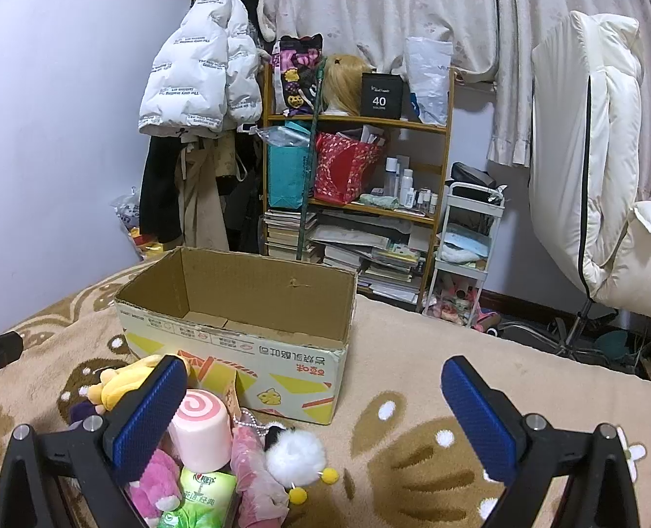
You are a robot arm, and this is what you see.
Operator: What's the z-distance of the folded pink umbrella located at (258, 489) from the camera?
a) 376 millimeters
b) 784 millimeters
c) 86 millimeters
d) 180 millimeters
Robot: d) 180 millimeters
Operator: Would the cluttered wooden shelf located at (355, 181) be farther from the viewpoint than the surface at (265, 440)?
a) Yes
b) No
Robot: a) Yes
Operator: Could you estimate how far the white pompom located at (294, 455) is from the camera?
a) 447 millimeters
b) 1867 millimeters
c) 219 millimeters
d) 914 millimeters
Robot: c) 219 millimeters
